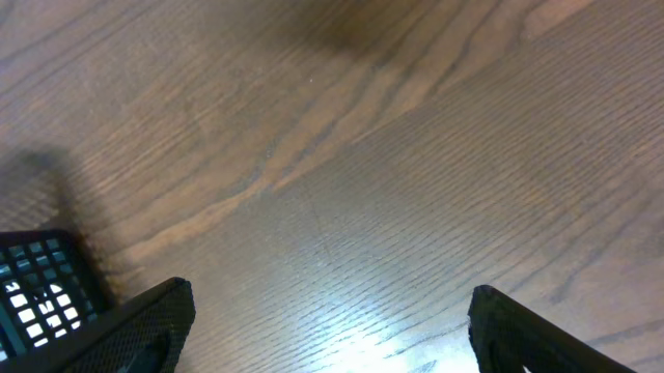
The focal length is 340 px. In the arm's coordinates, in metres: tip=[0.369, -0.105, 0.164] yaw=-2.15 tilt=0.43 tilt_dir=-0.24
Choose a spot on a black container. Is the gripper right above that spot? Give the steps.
Black container: at (31, 295)
Where the gripper would land: (363, 223)
Gap right in the picture: about -0.242 m
Gap up in the picture: about -0.052 m
Picture right, in the arm's axes = (cos(yaw), sin(yaw)) = (cos(-2.15), sin(-2.15)) = (-0.547, -0.837)
Picture up, in the arm's axes = (-sin(yaw), cos(yaw)) = (0.837, -0.547)
Move = gap right * picture right + gap up * picture up = -0.242 * (-0.547, -0.837) + (-0.052) * (0.837, -0.547) = (0.089, 0.231) m
Target = tip + move = (0.369, -0.105) + (0.089, 0.231) = (0.458, 0.126) m
Distance to move = sqrt(0.089^2 + 0.231^2) = 0.248 m
Lined up (within 0.02 m)? 0.248 >= 0.02, so no
